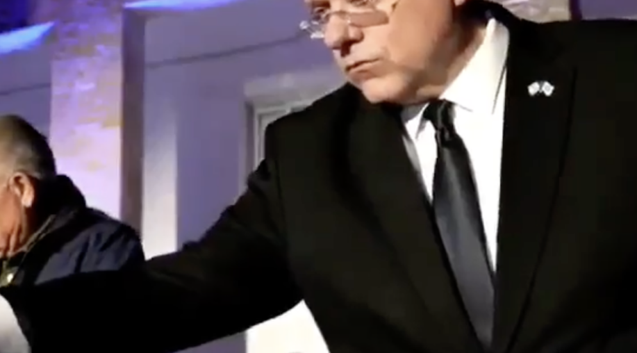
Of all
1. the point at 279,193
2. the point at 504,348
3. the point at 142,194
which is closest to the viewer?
the point at 504,348

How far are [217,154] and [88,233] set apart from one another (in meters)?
2.40

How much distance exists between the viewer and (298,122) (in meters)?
1.44

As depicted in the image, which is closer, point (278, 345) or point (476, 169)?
point (476, 169)

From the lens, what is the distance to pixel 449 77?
53.7 inches

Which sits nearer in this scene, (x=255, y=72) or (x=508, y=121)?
(x=508, y=121)

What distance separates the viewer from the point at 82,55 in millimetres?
4354

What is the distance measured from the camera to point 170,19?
487 cm

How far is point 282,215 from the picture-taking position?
141cm

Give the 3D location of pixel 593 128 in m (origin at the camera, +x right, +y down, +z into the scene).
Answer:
(0.34, -0.06, 1.25)

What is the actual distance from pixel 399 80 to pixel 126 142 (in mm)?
3013

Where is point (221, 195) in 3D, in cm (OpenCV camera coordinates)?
(-48, 9, 465)

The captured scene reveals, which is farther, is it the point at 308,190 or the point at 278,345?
the point at 278,345

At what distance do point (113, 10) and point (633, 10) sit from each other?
2214 mm

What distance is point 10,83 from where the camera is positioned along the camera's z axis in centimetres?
519

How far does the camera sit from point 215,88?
4.79 m

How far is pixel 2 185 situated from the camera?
91.3 inches

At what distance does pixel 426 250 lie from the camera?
122 centimetres

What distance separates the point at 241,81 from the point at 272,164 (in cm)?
335

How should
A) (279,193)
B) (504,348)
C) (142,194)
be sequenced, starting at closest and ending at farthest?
(504,348) < (279,193) < (142,194)

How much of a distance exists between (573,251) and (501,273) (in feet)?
0.28

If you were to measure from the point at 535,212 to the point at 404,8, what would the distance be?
0.32 meters

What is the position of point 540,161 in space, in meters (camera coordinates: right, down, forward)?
(0.27, -0.02, 1.24)
